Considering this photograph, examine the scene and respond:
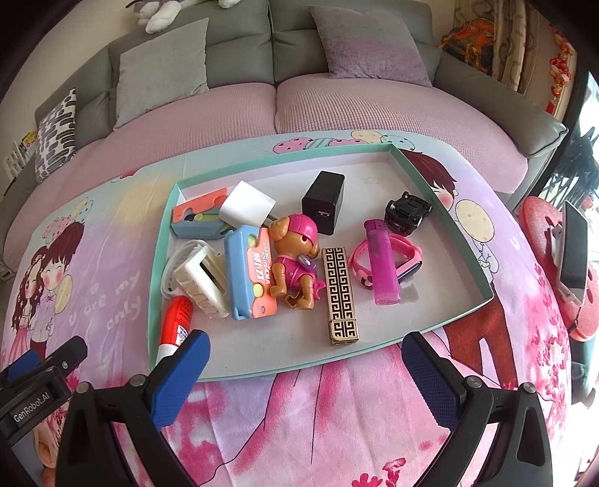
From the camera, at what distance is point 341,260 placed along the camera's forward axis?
0.630 feet

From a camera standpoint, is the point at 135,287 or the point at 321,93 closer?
the point at 135,287

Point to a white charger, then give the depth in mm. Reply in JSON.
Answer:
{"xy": [247, 204], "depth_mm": 209}

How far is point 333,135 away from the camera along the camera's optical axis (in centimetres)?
33.6

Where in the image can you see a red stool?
(550,262)

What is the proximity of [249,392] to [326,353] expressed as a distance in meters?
0.069

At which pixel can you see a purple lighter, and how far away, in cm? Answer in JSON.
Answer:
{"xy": [382, 262], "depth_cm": 17.4}

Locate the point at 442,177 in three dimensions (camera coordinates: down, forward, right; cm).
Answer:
(-12.3, 26.5, 19.6)

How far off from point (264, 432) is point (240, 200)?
20.2 centimetres

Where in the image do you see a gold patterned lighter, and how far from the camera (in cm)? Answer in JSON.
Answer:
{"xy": [340, 296], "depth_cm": 17.7}

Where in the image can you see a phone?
(572, 254)

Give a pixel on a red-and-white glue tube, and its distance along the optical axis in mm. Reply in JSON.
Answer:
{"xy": [176, 322], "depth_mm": 158}

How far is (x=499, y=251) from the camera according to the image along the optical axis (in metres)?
0.198

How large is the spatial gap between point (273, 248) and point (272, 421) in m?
0.148

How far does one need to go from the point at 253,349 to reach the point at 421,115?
1.908 ft

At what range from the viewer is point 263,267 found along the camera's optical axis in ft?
0.573

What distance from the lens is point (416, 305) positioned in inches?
7.22

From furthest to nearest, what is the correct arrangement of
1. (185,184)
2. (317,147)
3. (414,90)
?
(414,90) > (317,147) > (185,184)

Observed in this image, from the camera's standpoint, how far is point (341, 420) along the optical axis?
143 mm

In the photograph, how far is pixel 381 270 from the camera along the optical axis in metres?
0.171

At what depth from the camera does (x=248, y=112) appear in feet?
1.480

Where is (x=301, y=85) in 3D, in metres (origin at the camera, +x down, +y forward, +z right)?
(-0.544, 0.547, -0.006)

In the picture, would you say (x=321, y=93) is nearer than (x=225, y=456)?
No
